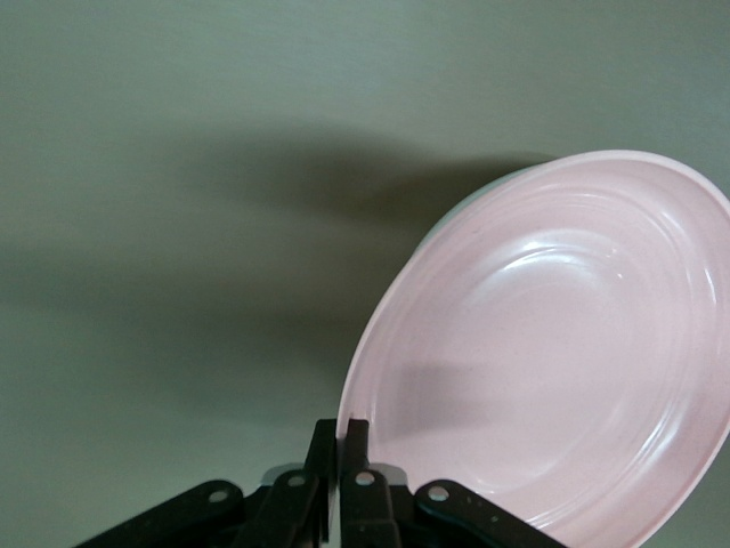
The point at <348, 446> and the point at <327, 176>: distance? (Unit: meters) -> 0.147 meters
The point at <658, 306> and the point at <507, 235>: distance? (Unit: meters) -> 0.081 meters
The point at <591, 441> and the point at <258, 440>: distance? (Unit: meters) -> 0.197 meters
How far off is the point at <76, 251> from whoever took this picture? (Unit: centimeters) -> Close to 23.9 centimeters.
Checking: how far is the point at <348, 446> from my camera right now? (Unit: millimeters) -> I'd say 140 millimeters.
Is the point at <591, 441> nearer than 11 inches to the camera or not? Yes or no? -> yes
